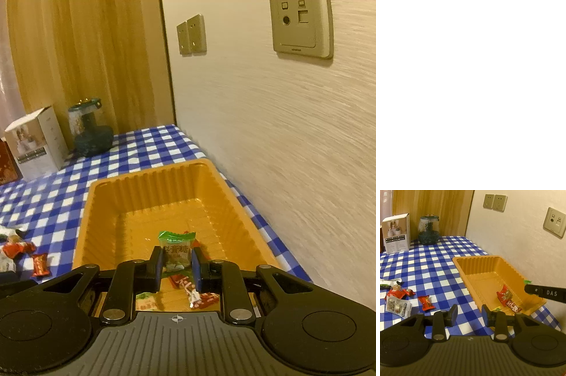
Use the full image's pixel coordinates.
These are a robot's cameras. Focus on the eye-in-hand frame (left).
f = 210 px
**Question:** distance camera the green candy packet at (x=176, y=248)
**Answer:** I'd estimate 14.1 centimetres.

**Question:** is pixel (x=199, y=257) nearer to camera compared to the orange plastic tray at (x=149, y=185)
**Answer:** yep

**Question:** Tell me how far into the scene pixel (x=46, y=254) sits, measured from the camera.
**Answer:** Looks like 29.5 centimetres.

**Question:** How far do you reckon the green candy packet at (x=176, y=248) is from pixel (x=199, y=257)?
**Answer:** About 3.2 centimetres apart.

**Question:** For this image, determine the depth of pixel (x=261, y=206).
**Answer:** The depth is 34.1 centimetres.

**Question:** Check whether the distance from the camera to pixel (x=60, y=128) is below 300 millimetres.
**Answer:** nope

